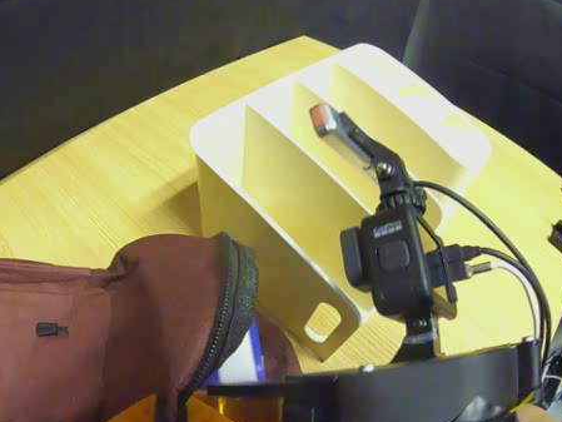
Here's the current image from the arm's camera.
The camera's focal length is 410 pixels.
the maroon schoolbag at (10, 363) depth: 27.4 centimetres.
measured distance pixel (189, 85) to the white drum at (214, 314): Not found.
